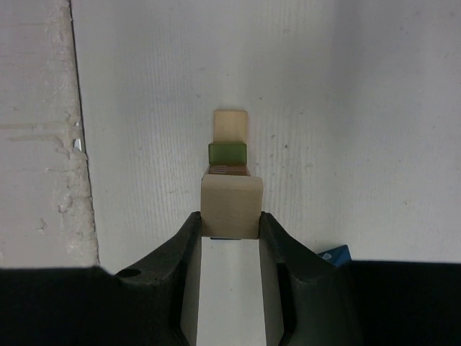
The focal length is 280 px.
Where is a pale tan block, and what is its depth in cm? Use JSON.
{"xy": [231, 198], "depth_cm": 13.4}
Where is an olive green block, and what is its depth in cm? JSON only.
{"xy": [223, 153], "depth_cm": 21.0}
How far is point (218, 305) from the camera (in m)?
0.29
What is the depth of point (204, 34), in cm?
24.3
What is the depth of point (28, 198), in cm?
25.8
